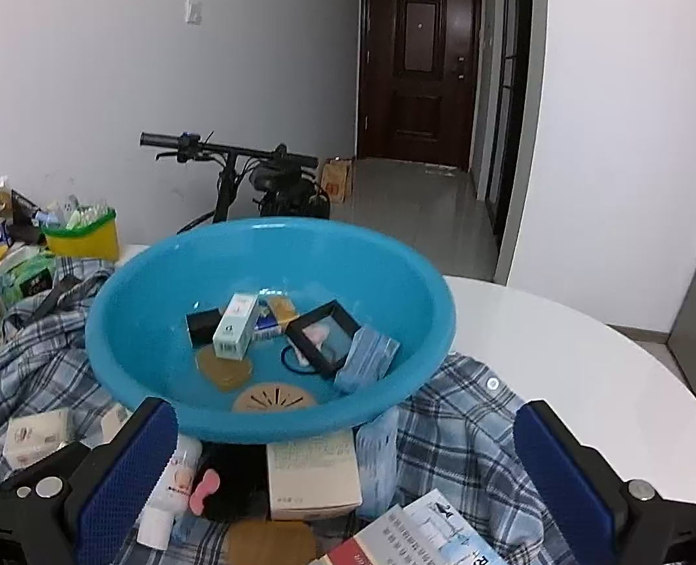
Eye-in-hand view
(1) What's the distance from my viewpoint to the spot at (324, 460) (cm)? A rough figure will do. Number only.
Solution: 24
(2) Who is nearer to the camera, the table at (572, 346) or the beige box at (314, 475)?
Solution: beige box
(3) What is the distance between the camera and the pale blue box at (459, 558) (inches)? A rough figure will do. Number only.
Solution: 8
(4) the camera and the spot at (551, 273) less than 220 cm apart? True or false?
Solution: true
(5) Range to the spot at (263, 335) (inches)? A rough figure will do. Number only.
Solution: 18
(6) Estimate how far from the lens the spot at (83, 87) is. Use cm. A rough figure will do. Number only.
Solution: 80
